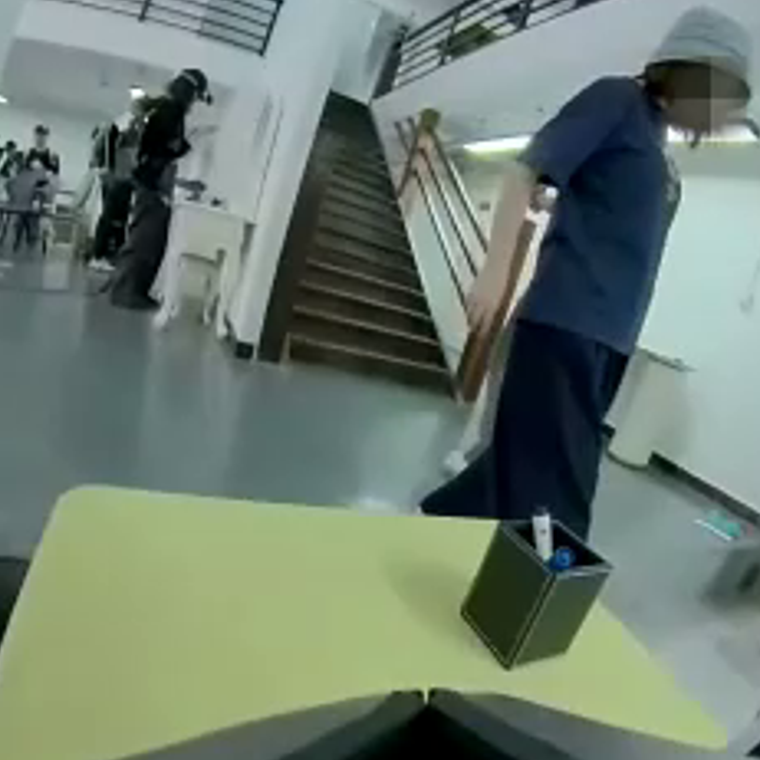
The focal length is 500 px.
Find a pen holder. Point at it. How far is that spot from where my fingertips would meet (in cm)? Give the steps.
Where the fingertips would meet: pixel (453, 673), depth ≈ 11.0 cm
Pen holder: pixel (524, 610), depth ≈ 43.4 cm
Forward = object depth − fingertip depth = 43.4 − 11.0 = 32.4 cm
Right of the fingertips ≈ 8.7 cm
Down from the fingertips ≈ 9.7 cm
Distance = √(forward² + right² + down²) = √(32.4² + 8.7² + 9.7²) = 34.9 cm
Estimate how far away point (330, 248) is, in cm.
346.8
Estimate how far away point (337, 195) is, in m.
3.945
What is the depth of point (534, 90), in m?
3.282
